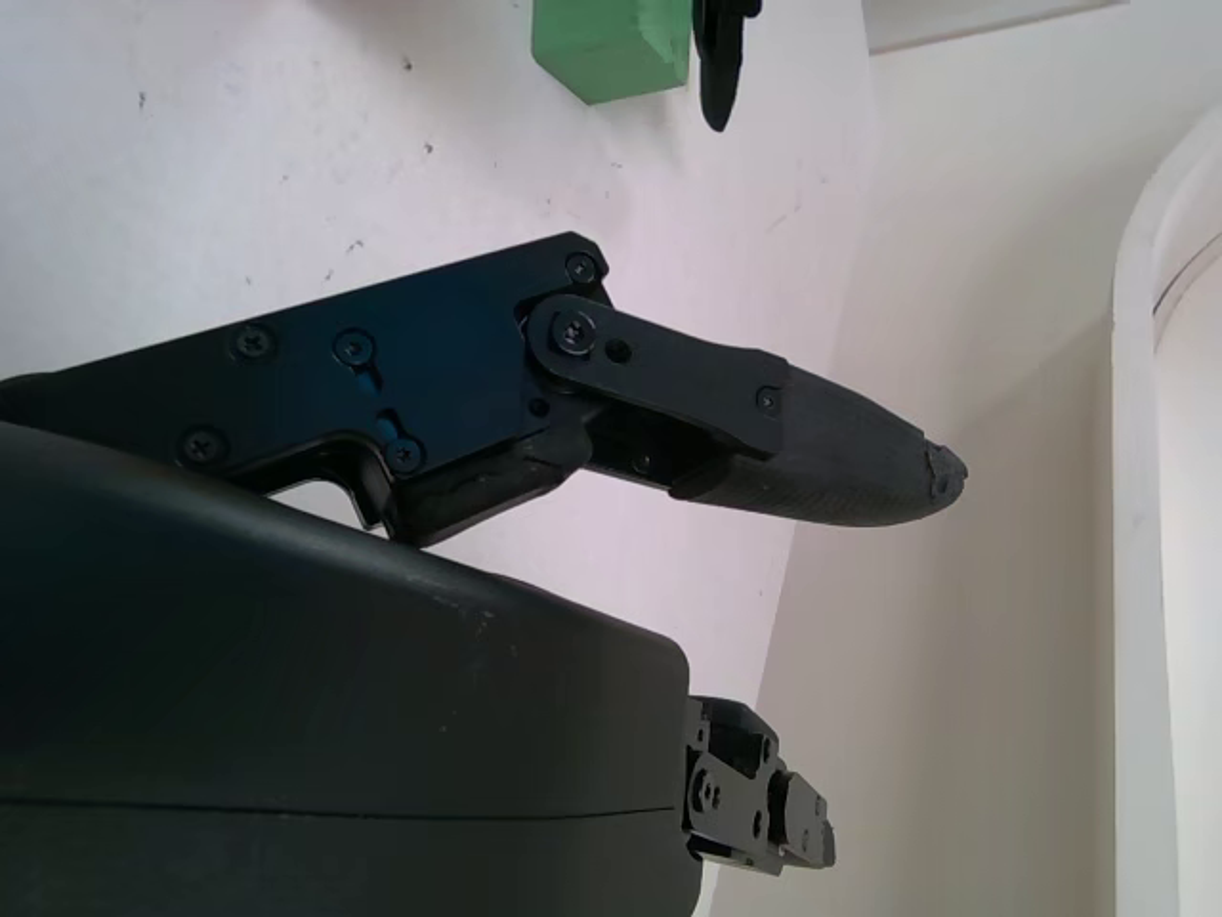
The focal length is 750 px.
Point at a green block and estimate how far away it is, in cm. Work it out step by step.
Location: (613, 48)
Edge pixels: (533, 52), (688, 52)
Apparent size = 688 − 533 = 155 px
True size ≈ 6.0 cm
Distance = focal length × true size / apparent size = 750 × 6.0 / 155 = 29.0 cm
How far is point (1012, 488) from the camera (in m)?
0.801
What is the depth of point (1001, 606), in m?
0.748
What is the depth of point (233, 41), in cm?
18.5
